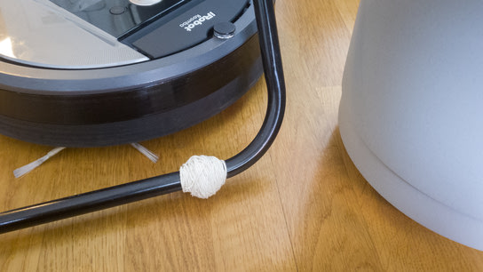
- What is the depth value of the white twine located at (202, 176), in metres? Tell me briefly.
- The white twine located at (202, 176) is at a depth of 0.595 m.
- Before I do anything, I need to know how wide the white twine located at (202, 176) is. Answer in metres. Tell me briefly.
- Edge to edge, the white twine located at (202, 176) spans 0.042 m.
